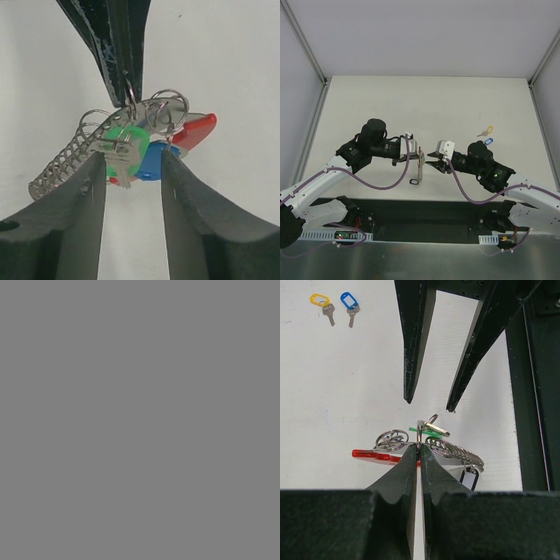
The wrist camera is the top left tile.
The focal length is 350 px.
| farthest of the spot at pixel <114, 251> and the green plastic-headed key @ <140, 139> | the spot at pixel <114, 251> |
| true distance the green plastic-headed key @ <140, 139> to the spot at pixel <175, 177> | 6 cm |
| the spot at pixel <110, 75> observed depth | 15 cm |
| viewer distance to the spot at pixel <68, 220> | 8 cm |
